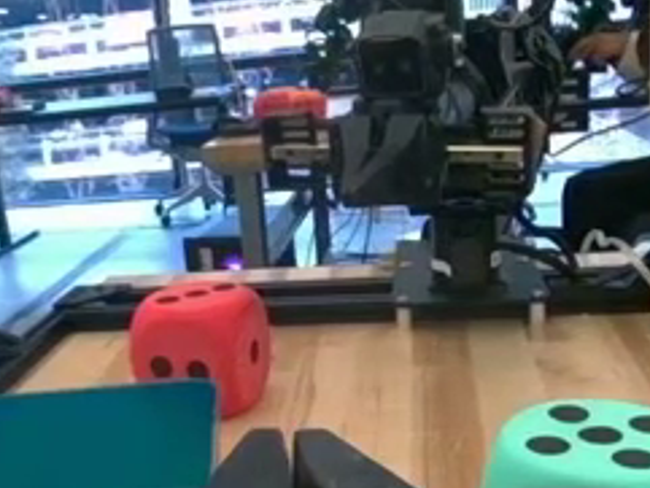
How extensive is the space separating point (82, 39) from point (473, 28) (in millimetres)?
4235

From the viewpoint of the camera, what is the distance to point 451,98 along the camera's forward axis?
24.30 inches

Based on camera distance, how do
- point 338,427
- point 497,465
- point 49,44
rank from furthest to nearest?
point 49,44, point 338,427, point 497,465

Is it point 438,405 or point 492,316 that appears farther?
point 492,316

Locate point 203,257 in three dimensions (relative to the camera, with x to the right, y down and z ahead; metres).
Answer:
(-0.368, 0.042, 2.596)

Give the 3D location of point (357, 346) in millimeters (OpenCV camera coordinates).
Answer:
(24, 84, 712)

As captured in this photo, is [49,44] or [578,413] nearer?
[578,413]

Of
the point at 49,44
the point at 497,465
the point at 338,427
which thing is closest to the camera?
the point at 497,465

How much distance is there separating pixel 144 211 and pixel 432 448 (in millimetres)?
4349

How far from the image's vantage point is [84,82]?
4.546m

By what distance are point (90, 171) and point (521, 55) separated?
427.3cm

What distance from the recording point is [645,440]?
36.5cm

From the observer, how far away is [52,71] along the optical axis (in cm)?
463.6

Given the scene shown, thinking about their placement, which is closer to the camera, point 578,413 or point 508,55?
point 578,413

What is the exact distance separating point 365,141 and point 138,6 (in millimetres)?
4228

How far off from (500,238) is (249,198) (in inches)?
50.63

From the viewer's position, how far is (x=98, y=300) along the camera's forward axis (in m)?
0.832

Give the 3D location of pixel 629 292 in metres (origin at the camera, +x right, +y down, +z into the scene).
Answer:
(0.244, 0.041, 0.743)

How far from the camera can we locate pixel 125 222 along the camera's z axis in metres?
4.743

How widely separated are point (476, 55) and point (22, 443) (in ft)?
1.454

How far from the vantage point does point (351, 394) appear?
617 mm

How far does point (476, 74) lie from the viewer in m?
0.698

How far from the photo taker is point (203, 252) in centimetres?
260.2
